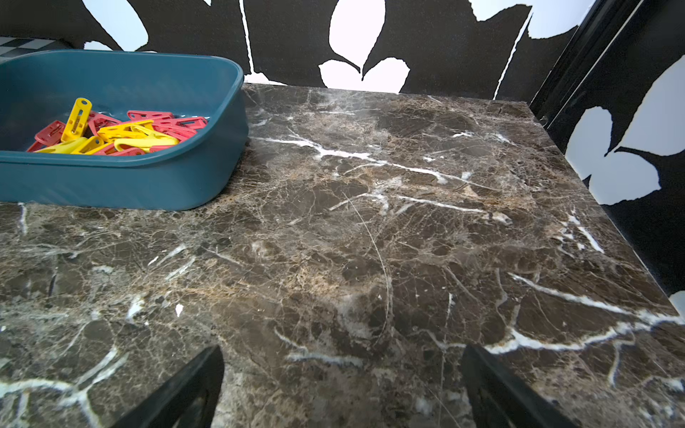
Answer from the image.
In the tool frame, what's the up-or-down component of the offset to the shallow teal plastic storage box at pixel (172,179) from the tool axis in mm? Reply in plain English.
The up/down offset of the shallow teal plastic storage box from the tool axis, in the gripper frame, is 31 mm up.
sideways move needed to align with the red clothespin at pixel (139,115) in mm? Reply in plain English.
Laterally, the red clothespin at pixel (139,115) lies away from the gripper tips by 249 mm to the left.
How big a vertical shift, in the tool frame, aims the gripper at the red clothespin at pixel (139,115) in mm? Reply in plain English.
For the arm to point straight at the red clothespin at pixel (139,115), its up/down shift in the gripper's own frame is 64 mm up.
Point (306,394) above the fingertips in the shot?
No.
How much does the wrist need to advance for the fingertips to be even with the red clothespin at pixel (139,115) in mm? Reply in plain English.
Projected onto the approach axis, the distance from the fingertips to the red clothespin at pixel (139,115) comes to 255 mm.
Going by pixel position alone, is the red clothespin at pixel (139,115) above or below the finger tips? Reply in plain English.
The red clothespin at pixel (139,115) appears above the finger tips in the image.
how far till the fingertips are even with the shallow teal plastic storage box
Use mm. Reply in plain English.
The forward offset of the shallow teal plastic storage box from the gripper's fingertips along the gripper's pointing direction is 117 mm.
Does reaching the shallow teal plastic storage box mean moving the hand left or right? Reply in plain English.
Relative to my fingers, the shallow teal plastic storage box is on my left.
